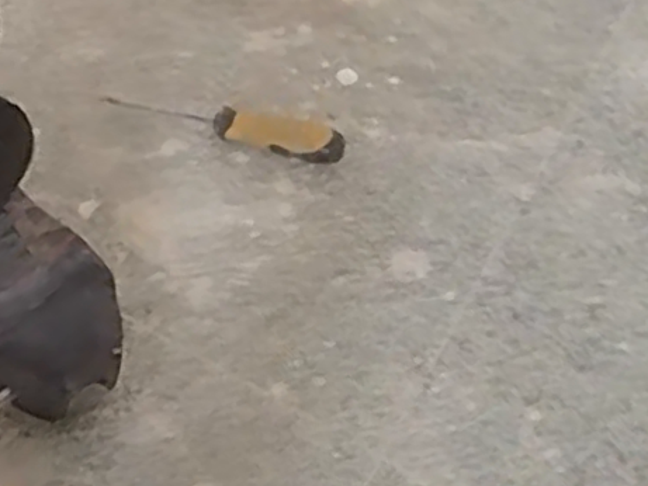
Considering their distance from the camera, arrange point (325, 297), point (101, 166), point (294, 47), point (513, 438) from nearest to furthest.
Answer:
point (513, 438) → point (325, 297) → point (101, 166) → point (294, 47)

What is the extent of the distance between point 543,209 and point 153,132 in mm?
322

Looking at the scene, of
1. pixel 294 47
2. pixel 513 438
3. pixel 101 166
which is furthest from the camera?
pixel 294 47

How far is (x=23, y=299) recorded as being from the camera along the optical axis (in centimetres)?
54.2

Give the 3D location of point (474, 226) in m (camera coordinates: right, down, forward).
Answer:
(0.115, -0.012, 0.625)

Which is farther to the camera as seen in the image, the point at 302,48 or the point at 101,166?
the point at 302,48

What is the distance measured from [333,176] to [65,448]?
0.282 m

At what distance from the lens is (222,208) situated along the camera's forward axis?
2.099 feet

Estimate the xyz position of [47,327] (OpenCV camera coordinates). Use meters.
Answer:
(-0.181, 0.056, 0.540)

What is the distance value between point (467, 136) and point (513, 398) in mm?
229

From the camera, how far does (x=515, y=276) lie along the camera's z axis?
602mm

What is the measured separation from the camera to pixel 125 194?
650 mm

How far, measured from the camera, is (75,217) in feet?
2.098

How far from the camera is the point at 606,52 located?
72.5 centimetres

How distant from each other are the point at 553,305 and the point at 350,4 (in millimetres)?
347

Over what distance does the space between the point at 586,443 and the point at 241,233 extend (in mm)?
288

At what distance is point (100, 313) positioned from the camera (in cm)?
56.3

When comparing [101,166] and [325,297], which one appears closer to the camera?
[325,297]

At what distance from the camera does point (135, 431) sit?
1.794 ft

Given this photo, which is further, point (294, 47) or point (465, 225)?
point (294, 47)

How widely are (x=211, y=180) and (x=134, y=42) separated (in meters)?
0.179

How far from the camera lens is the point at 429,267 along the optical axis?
2.002ft

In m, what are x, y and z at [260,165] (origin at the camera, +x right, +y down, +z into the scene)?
(-0.051, -0.063, 0.664)
